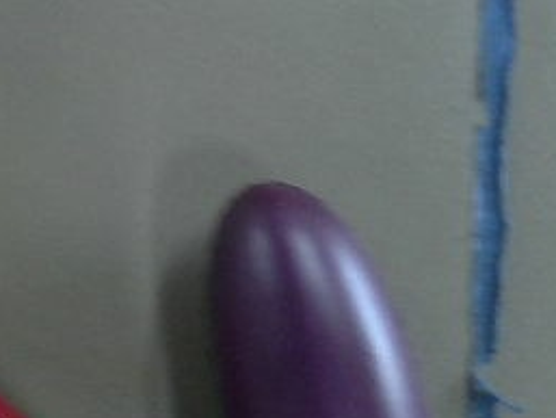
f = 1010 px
Operator: How far does point (301,85) lie from the point of view of this shot? Reply in plain English.
Robot: 245 millimeters, roughly.
Operator: Which of these two is further from the camera: point (234,219), point (537,22)? Reply in plain English.
Robot: Probably point (537,22).
Operator: Please report the distance between the lens and point (342,180). Reply in plain English.
Robot: It's about 247 millimeters away.
Operator: I'd like to know the distance between point (537,22) and point (301,85). Reply in plain English.
Robot: Around 63 millimeters, point to point.
Operator: Point (189,230) is how far from point (234,219)? Reply in plain English.
Robot: Around 23 millimeters, point to point.
Operator: Looking at this photo, what's the depth of point (189,230)? Reply in plain English.
Robot: 236 millimeters or so.
